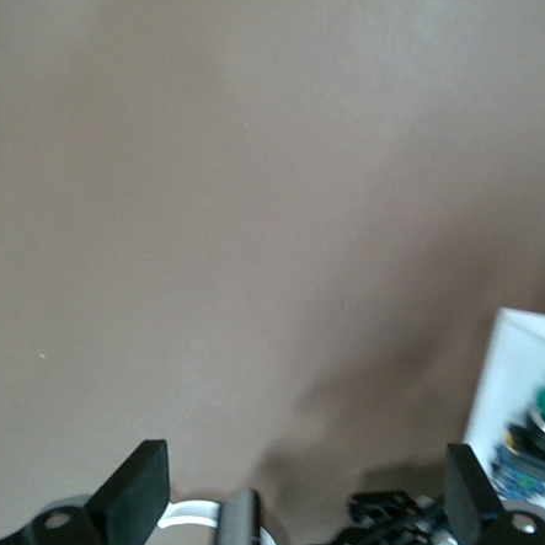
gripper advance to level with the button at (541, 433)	0.140 m.
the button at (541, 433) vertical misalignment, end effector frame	0.056 m down.
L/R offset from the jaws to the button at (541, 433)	0.143 m right.
